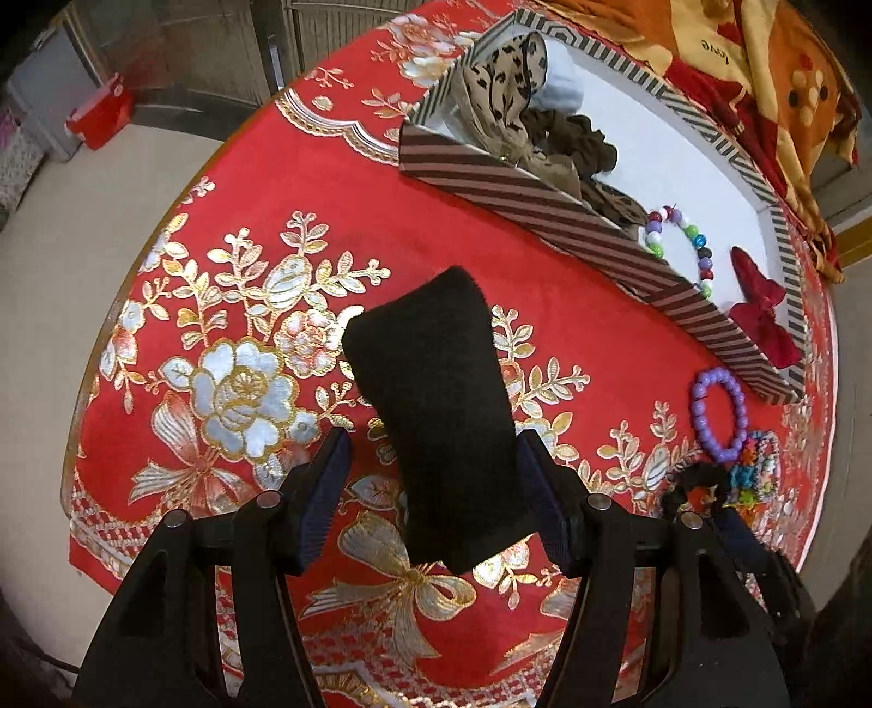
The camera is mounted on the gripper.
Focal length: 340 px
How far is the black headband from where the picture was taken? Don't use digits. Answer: four inches
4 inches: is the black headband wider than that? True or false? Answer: false
